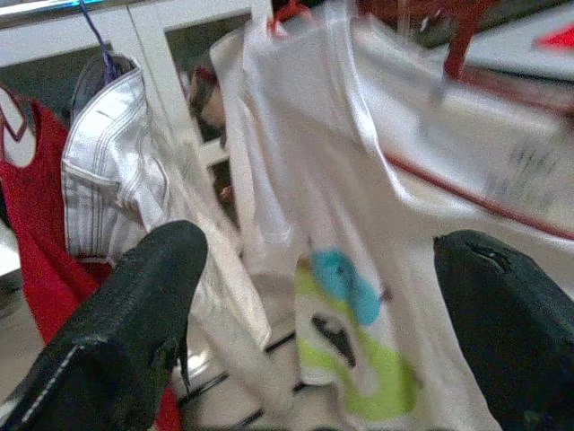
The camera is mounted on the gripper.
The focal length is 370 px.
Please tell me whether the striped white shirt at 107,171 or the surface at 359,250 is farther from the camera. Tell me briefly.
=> The surface at 359,250 lies farther out.
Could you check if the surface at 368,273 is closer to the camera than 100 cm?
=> yes
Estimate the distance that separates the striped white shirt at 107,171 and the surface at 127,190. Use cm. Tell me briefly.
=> Looks like 2.7 cm.
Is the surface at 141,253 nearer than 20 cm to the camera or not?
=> yes
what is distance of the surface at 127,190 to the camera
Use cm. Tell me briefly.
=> Around 36.5 cm.
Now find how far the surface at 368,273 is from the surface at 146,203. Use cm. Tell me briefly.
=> Roughly 26.2 cm in a straight line.
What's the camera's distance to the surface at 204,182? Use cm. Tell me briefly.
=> About 77.6 cm from the camera.
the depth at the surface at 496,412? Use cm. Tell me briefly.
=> 7.6 cm.
